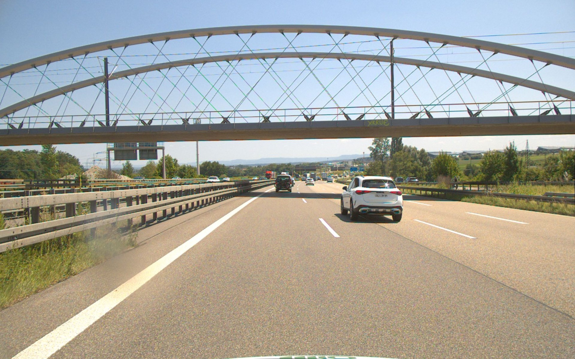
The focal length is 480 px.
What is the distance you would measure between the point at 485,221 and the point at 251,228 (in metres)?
9.20

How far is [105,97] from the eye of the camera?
51.4m

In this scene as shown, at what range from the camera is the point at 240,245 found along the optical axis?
11.0 metres

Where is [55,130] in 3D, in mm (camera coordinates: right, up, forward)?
(-22269, 4140, 45555)

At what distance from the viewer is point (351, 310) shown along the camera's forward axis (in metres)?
5.61

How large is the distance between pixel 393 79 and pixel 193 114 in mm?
18862

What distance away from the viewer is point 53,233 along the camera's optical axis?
325 inches

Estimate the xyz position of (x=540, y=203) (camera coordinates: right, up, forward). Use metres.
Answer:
(13.35, -1.38, 26.02)

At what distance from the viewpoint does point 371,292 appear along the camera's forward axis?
6.56 m

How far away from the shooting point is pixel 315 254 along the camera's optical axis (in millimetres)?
9694

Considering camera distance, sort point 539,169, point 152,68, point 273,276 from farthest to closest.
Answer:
point 539,169 > point 152,68 > point 273,276

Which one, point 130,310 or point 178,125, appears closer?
point 130,310

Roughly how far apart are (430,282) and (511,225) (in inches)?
426

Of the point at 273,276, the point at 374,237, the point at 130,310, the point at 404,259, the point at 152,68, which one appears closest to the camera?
the point at 130,310

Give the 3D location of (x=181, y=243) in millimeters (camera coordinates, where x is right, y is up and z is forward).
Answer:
(-2602, -1481, 11308)

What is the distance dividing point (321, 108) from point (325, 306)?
36.0 m

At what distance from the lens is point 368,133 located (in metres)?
46.9

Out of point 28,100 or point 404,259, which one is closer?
point 404,259

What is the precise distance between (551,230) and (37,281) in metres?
14.3

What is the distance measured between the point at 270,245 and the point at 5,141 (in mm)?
50570

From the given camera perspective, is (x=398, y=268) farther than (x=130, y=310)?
Yes

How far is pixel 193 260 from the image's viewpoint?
28.8 ft

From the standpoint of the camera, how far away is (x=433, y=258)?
9.48 metres
